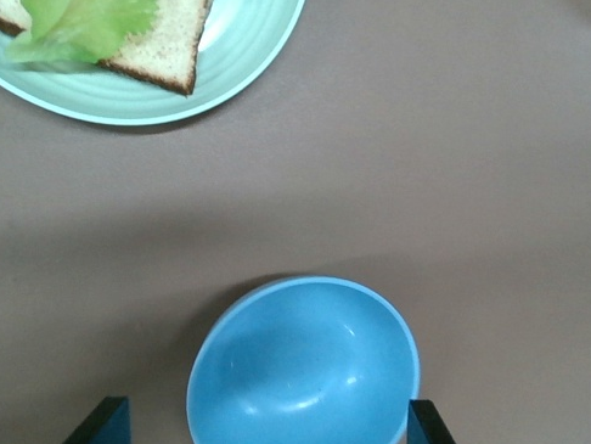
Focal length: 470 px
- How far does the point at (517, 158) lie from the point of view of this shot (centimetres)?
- I'd estimate 33.2 centimetres.
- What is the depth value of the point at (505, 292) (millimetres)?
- About 347 millimetres from the camera.
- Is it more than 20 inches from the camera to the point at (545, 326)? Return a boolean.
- false
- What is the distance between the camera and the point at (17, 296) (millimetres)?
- About 268 millimetres from the camera.
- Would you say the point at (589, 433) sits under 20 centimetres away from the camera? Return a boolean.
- false
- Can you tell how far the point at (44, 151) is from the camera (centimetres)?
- 26.1 centimetres or so.
